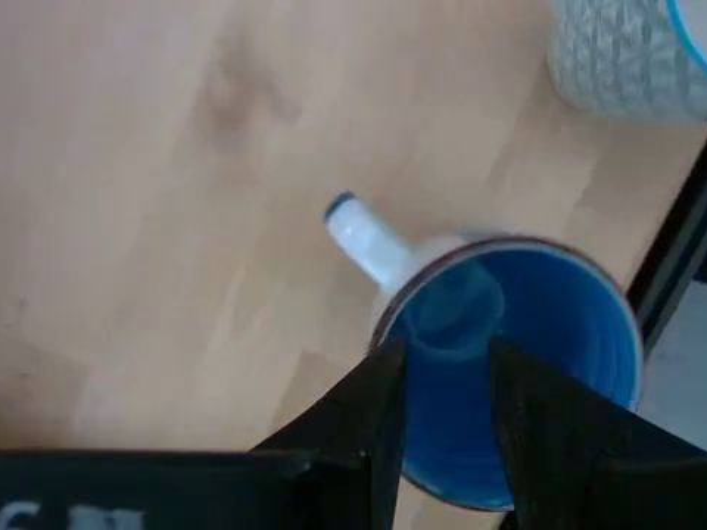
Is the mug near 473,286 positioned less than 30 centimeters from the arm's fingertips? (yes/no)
yes

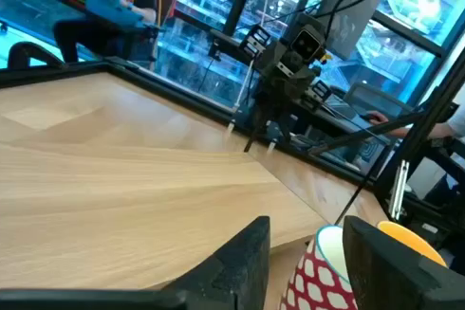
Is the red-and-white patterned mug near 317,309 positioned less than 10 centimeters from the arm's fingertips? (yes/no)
no

